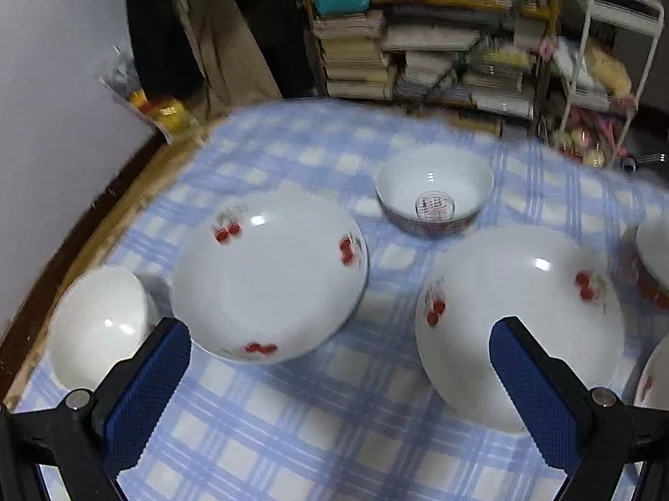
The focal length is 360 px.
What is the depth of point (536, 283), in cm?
29.9
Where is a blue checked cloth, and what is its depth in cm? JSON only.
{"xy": [317, 475], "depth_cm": 22.8}
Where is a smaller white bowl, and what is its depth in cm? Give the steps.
Location: (432, 191)
Endpoints: (381, 203), (492, 175)
Size in pixels = √((492 - 381)² + (203 - 175)²) = 114 px
True size ≈ 11.4 cm
Distance = focal length · true size / size in pixels = 360 · 11.4 / 114 = 36.0 cm
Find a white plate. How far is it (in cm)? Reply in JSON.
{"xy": [268, 279], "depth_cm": 34.1}
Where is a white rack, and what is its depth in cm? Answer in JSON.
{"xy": [602, 11], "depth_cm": 49.9}
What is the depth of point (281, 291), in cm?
33.1
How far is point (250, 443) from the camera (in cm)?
24.8
